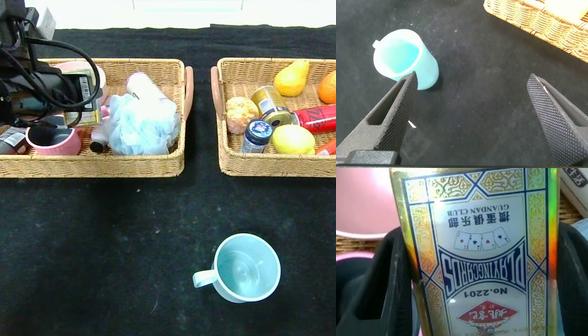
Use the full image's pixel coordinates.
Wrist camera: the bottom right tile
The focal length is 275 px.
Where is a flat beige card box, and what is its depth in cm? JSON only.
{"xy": [479, 255], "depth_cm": 11.2}
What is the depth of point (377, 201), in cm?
23.0
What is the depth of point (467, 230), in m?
0.108
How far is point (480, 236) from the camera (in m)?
0.109
